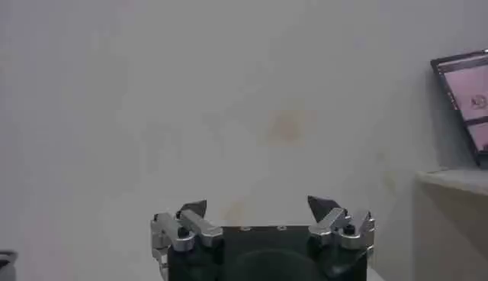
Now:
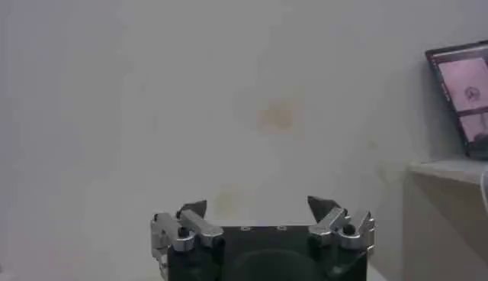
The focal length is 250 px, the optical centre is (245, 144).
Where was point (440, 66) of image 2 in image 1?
[446, 75]
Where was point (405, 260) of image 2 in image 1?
[414, 271]
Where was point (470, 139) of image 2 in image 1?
[480, 148]
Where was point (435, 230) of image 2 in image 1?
[445, 240]
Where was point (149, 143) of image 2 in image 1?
[157, 154]
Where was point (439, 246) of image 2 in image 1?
[449, 256]
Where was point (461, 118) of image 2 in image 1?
[469, 127]
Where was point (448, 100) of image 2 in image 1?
[456, 109]
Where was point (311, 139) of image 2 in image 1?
[318, 149]
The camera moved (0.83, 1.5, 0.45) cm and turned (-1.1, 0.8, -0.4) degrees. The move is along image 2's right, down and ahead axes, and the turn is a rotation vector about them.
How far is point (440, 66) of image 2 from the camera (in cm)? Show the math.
In image 1: (446, 75)
Lens distortion: small
Without the rotation = (446, 75) rotated by (1.1, -0.8, 0.4) degrees = (442, 72)
Disparity in y = 72 - 66 = 6 px, too small to triangulate
Depth by eye ≈ 59.9 cm
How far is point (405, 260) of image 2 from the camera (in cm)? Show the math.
In image 1: (414, 271)
Lens distortion: small
Without the rotation = (414, 271) rotated by (1.1, -0.8, 0.4) degrees = (407, 265)
Disparity in y = 265 - 260 = 5 px, too small to triangulate
Depth by eye ≈ 64.8 cm
